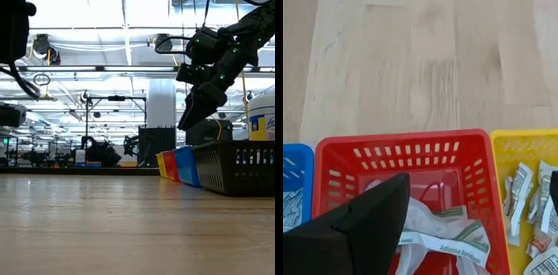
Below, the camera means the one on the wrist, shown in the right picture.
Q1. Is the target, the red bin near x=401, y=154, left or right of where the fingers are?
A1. Going by the photo, left.

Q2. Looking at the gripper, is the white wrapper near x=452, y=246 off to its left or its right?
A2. Going by the photo, left.

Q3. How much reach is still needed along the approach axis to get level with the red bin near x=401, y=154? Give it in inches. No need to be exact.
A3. I'd say 3in.

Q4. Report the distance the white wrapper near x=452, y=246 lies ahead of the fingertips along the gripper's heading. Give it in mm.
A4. The white wrapper near x=452, y=246: 27mm.

